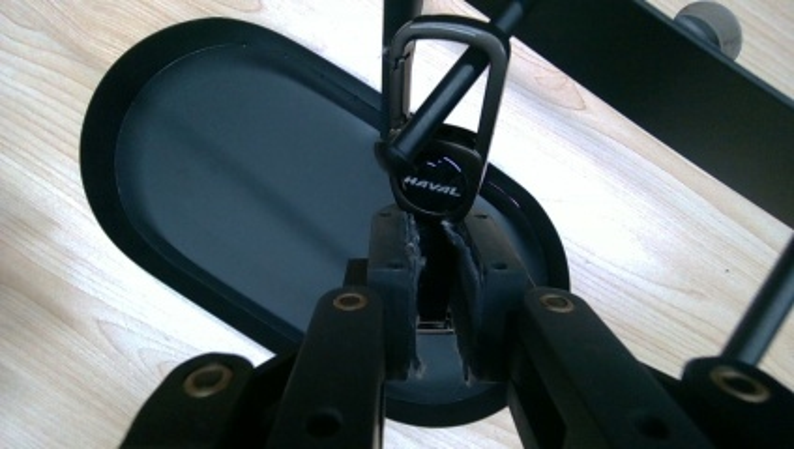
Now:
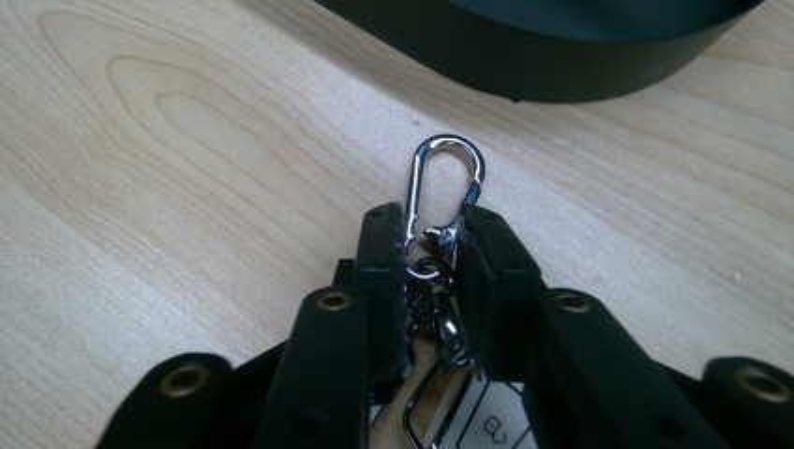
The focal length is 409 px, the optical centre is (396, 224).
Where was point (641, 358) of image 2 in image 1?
on the gripper
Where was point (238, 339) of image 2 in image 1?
out of view
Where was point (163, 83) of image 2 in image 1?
hidden
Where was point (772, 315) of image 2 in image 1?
out of view
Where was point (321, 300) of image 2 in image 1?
on the gripper
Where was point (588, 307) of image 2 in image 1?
on the gripper
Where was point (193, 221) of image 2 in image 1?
out of view
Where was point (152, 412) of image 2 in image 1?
on the gripper
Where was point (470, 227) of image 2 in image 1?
on the gripper
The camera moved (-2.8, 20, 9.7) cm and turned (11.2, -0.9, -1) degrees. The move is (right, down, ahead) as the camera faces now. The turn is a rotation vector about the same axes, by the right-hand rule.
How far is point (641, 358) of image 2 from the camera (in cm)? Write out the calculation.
In image 1: it moves with the camera, so can't triangulate
Depth by eye: about 5.8 cm
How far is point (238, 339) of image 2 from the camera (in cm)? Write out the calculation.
In image 1: out of view, so can't triangulate
Depth by eye: about 11.3 cm
